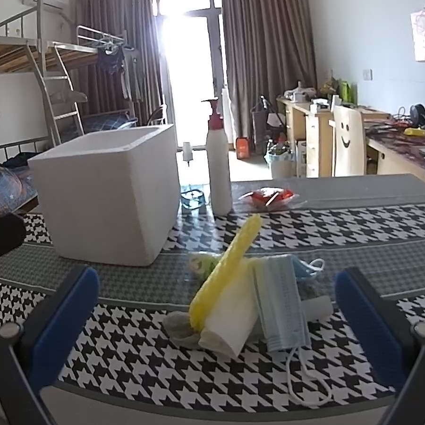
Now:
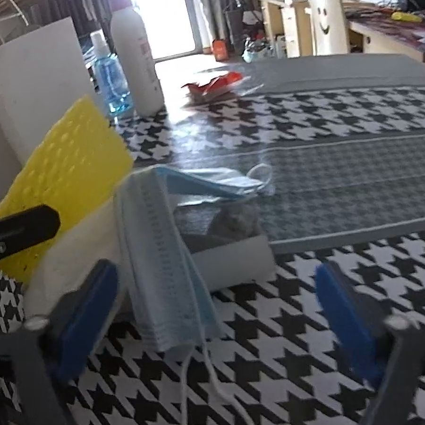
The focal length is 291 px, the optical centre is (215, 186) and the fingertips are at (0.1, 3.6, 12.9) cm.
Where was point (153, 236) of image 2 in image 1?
[282, 289]
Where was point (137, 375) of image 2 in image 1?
[256, 371]
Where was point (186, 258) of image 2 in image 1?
[300, 300]
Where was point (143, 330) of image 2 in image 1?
[271, 338]
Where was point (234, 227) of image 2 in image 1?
[309, 291]
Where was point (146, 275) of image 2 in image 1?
[276, 308]
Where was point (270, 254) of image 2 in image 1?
[331, 305]
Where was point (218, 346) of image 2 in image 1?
[303, 353]
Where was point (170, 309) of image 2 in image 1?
[287, 327]
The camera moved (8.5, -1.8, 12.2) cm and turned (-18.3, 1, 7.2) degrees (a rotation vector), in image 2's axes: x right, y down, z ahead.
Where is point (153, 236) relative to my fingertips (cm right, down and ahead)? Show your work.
Same point in image 1: (282, 289)
Lens distortion: too large to triangulate
Depth by eye ~ 11.6 cm
Right of the camera = (x - centre x) * depth / focal length = (153 - 215) * 11.6 / 291 = -2.5 cm
Down from the camera = (y - centre y) * depth / focal length = (236 - 186) * 11.6 / 291 = 2.0 cm
Offset = (right, down, depth) - fingertips = (-2.5, 2.0, 11.6) - (0.1, 3.6, 12.9) = (-2.6, -1.6, -1.3) cm
Between the fingers? no
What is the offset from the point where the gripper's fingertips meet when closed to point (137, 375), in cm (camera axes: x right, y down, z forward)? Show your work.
Same point in image 1: (256, 371)
Lens distortion: too large to triangulate
Depth by eye ~ 11.9 cm
Right of the camera ~ -3.9 cm
Down from the camera ~ 9.5 cm
Offset = (right, down, depth) - fingertips = (-3.9, 9.5, 11.9) - (0.1, 3.6, 12.9) = (-4.0, 5.9, -1.0) cm
Between the fingers? no
